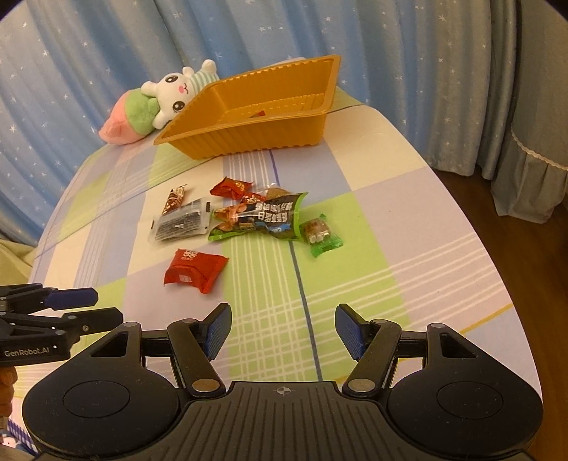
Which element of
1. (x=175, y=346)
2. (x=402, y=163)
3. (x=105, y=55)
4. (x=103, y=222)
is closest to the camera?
(x=175, y=346)

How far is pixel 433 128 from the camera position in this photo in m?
1.021

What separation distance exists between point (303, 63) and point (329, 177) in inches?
9.96

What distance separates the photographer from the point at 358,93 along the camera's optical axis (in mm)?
837

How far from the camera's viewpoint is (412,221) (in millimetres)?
230

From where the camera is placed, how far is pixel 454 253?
7.80 inches

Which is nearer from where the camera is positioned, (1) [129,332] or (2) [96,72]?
(1) [129,332]

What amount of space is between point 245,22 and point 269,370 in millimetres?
824

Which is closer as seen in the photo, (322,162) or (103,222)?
(322,162)

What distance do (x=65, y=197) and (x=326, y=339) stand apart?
801 millimetres

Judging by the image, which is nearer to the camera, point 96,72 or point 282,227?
point 282,227

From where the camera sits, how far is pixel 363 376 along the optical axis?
61 mm

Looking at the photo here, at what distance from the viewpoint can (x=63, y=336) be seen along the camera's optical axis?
12.8cm

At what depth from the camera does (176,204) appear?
33.9 centimetres

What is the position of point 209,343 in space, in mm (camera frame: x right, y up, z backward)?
(-29, -38, -96)

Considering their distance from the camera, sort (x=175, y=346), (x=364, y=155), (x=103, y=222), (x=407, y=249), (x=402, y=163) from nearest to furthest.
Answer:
(x=175, y=346) → (x=407, y=249) → (x=402, y=163) → (x=364, y=155) → (x=103, y=222)

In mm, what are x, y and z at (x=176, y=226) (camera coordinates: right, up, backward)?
(-126, 24, -297)

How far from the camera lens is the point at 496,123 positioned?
0.800 metres

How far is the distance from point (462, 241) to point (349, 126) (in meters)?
0.230

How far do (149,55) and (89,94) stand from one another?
276mm

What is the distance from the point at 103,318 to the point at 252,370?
127 millimetres

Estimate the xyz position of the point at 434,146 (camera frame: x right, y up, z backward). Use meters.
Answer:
(0.751, 0.492, -1.102)

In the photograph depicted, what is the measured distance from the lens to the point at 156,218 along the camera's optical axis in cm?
32.3
